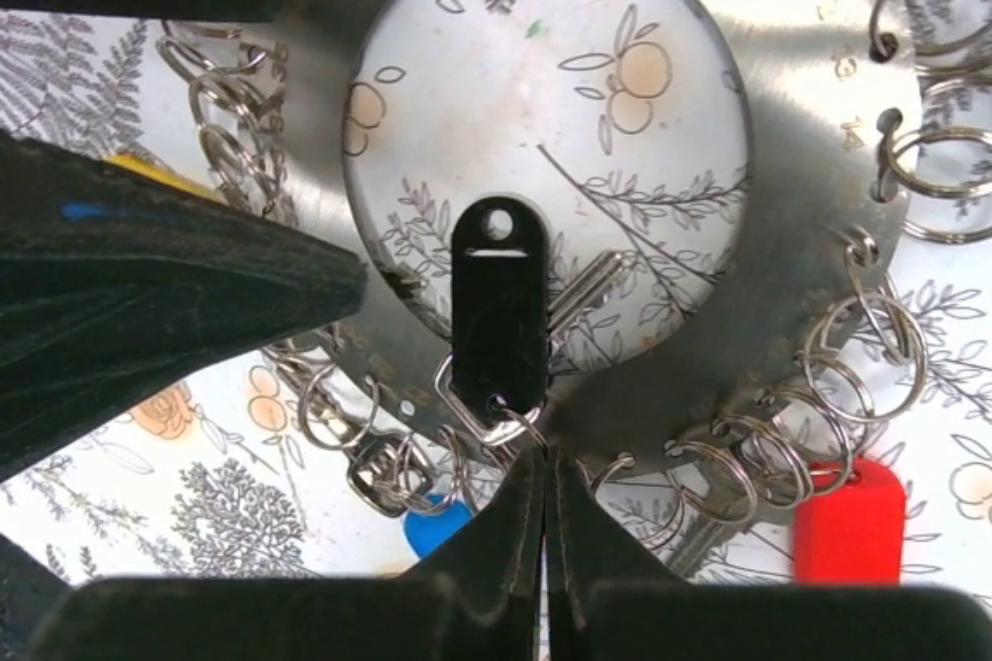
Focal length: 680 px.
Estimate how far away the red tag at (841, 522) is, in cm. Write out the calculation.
Actual size ≈ 2.2 cm
Edges: (794, 522), (904, 522)
Apparent size = 904 - 794 = 110 px
Depth = focal length · actual size / apparent size = 680 · 2.2 / 110 = 13.6 cm
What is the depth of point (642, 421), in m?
0.15
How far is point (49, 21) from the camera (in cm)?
16.2
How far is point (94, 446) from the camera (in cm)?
22.2
